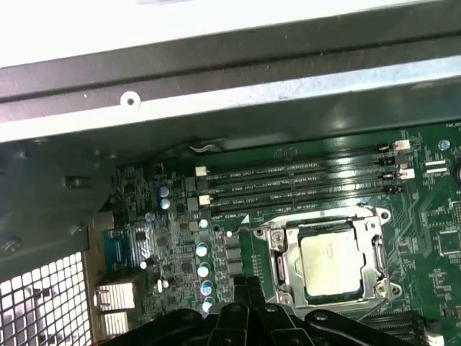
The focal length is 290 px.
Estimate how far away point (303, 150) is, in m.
0.215
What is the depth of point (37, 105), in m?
0.071
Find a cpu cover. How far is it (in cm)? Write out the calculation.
Pixel: (285, 259)
Opposite edges: (271, 271), (384, 253)
Span in pixels = sqrt((384 - 271)**2 + (271 - 253)**2) = 114 px
Real span ~ 8.2 cm
Distance from the camera = focal length * real span / span in pixels = 290 * 8.2 / 114 = 20.9 cm
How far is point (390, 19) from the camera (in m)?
0.067
